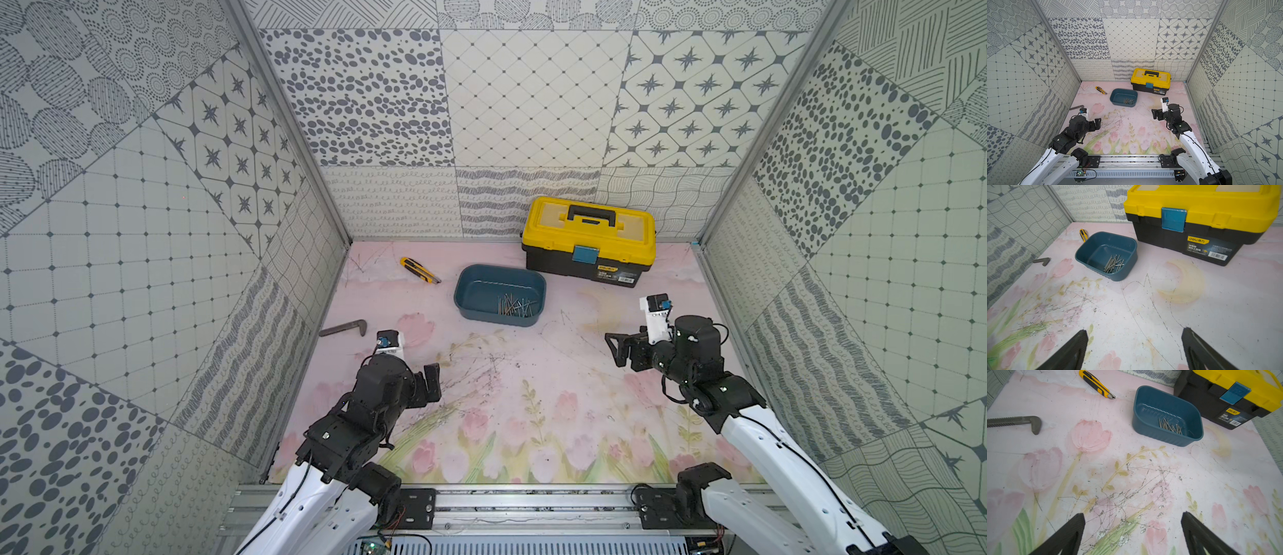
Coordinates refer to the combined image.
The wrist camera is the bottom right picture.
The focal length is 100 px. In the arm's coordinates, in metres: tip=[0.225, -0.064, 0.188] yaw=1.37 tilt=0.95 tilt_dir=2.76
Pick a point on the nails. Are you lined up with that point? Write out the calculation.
Nails: pixel (1171, 427)
Where the gripper would land if lowered straight down: (1114, 516)
Gap right in the image ~ 0.194 m
Gap up in the image ~ 0.286 m
Image right, in the arm's axes = (cos(yaw), sin(yaw)) = (cos(1.37), sin(1.37)) = (0.199, 0.980)
Image up, in the arm's axes = (-sin(yaw), cos(yaw)) = (-0.980, 0.199)
Move = gap right * image right + gap up * image up = 0.194 * (0.199, 0.980) + 0.286 * (-0.980, 0.199) = (-0.242, 0.247) m
New position = tip + move = (0.225, -0.064) + (-0.242, 0.247) = (-0.017, 0.183) m
Length of the move = sqrt((-0.242)**2 + 0.247**2) = 0.346 m
Lined up (within 0.02 m)? 0.346 >= 0.02, so no
